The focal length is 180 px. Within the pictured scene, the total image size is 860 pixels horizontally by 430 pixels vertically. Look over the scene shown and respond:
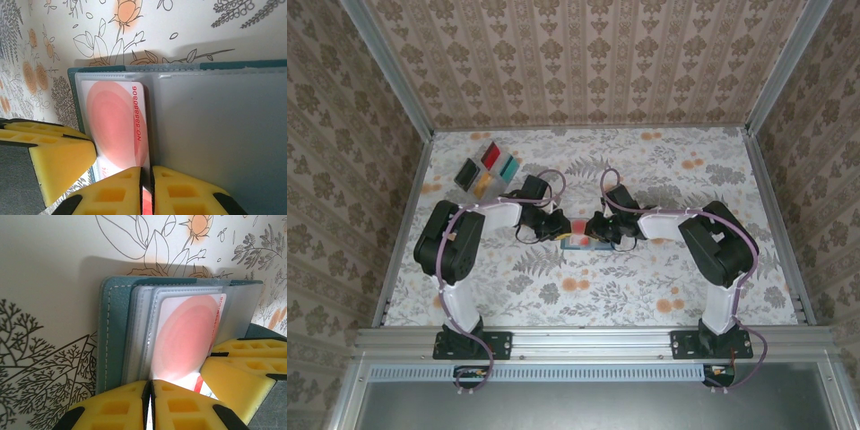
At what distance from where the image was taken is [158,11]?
0.078 m

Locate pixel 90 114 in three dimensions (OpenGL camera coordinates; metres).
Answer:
(-0.040, -0.005, -0.127)

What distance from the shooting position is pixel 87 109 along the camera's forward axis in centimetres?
12.9

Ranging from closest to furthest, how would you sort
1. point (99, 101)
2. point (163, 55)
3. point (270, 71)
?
1. point (270, 71)
2. point (163, 55)
3. point (99, 101)

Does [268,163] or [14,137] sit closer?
[268,163]

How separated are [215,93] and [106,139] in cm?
7.9

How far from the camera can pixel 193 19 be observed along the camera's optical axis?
0.069 metres

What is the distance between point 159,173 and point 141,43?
6.4cm

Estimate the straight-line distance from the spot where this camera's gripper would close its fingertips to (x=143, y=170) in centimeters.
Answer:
0.7

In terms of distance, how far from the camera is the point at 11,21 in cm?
20.6

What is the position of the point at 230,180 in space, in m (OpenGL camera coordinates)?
(0.037, -0.032, -0.075)

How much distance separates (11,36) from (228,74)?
0.264m

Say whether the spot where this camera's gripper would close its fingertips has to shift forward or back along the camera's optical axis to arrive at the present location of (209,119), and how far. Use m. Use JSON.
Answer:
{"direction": "back", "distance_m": 0.018}

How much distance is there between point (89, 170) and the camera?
16.4 centimetres

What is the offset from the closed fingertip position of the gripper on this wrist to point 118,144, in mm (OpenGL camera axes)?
(-18, 12, -19)

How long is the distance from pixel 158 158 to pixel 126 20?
7.7 cm

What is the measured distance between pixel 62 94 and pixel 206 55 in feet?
0.459

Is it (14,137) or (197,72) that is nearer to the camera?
(197,72)

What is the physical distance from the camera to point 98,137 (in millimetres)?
126

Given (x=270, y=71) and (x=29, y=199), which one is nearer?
(x=270, y=71)

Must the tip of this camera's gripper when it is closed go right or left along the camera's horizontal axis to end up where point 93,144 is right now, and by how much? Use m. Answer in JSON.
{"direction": "left", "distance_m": 0.038}

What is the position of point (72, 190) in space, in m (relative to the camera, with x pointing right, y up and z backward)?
(-0.087, -0.101, -0.209)

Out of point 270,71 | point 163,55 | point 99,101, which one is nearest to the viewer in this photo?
point 270,71

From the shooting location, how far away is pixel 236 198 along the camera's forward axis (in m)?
0.074

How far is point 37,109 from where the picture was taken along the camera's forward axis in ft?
0.735

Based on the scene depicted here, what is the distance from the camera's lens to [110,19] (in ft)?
0.325
